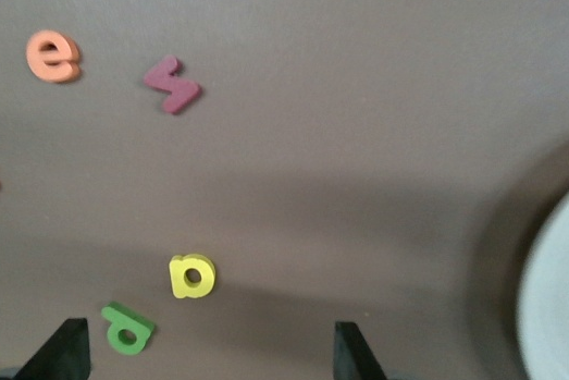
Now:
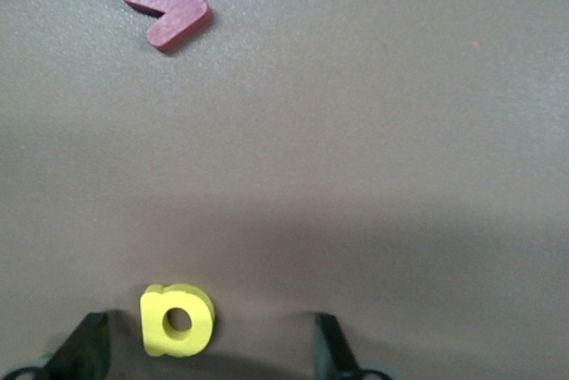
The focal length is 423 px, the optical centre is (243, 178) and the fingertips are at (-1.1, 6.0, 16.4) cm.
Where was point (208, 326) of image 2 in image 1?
[212, 279]
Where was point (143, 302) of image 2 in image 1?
[170, 266]
